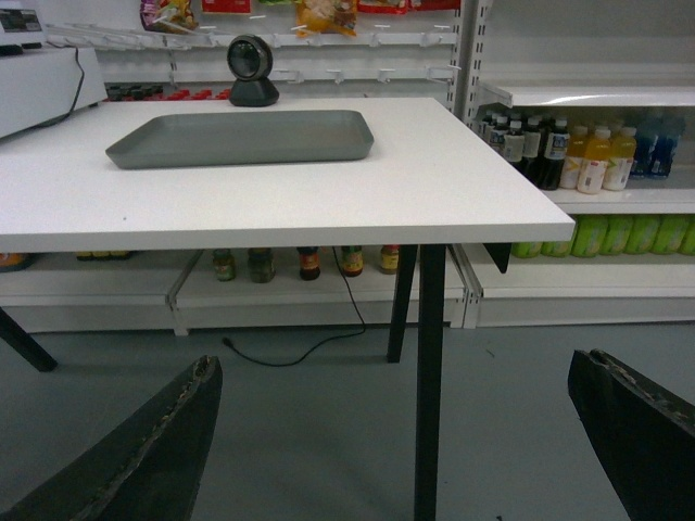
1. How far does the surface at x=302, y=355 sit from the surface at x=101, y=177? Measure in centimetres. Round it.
91 cm
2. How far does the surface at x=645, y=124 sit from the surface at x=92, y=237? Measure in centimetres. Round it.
160 cm
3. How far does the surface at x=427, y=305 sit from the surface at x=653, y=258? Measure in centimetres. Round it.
124 cm
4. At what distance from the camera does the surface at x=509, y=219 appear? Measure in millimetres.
429 mm
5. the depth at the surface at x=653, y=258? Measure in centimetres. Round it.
151 cm
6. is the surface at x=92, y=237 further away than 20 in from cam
No
